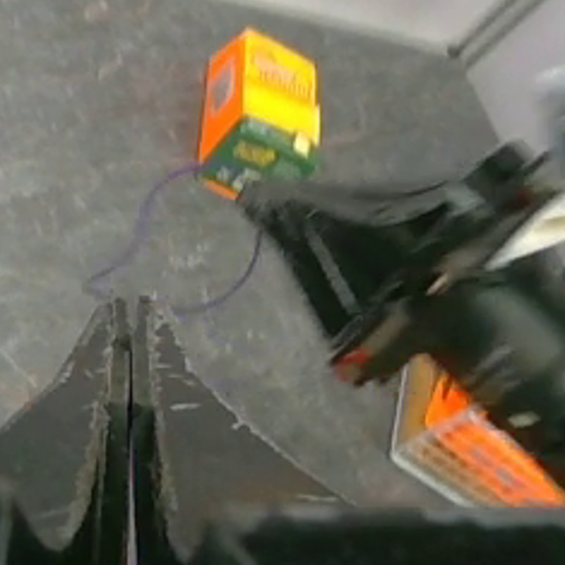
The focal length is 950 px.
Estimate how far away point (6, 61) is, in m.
0.720
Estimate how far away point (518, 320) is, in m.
0.326
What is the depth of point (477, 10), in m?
1.085
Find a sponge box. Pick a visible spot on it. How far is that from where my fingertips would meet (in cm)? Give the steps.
Where the fingertips would meet: at (129, 325), depth ~ 14.9 cm
Sponge box: at (260, 128), depth ~ 71.2 cm
Ahead = object depth - fingertip depth = 71.2 - 14.9 = 56.3 cm
Right of the fingertips ~ 9.0 cm
Down from the fingertips ~ -7.5 cm
Straight-line distance = sqrt(ahead**2 + right**2 + down**2) = sqrt(56.3**2 + 9.0**2 + (-7.5)**2) = 57.5 cm
